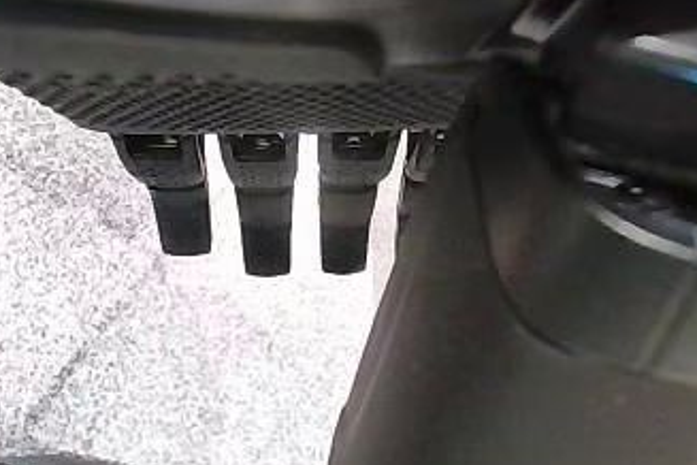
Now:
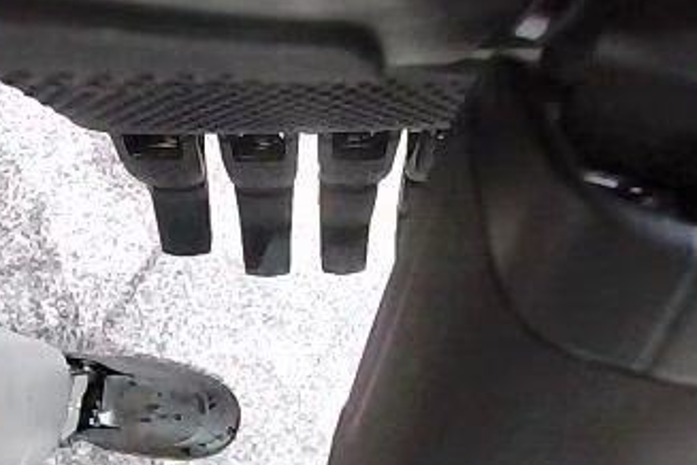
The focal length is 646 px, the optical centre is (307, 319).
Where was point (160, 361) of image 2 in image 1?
[85, 460]
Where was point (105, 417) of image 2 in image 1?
out of view
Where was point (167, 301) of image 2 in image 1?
[96, 396]
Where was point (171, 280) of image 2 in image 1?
[102, 373]
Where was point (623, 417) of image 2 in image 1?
on the gripper
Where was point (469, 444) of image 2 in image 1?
on the gripper
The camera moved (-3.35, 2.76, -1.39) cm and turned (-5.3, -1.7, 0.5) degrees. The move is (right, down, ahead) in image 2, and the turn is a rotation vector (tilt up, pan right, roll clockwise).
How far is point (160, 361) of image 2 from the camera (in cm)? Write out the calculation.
Same point in image 1: (85, 460)
Lens distortion: small
Corrected for the turn = (85, 460) rotated by (5.3, 1.7, -0.5) degrees = (110, 399)
Disparity in x = 110 - 160 = -50 px
Pixels from centre = 110 - 307 = -197 px
Depth = (focal length * move right - pixels from centre * move ahead) / disparity = (646 * (-3.35) - (-197) * (-1.39)) / (-50) = (-2164.1 - 273.83) / (-50) = -2437.93 / (-50) = 48.8 cm
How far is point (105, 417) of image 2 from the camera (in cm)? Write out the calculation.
Same point in image 1: out of view, so can't triangulate
Depth: about 44.8 cm
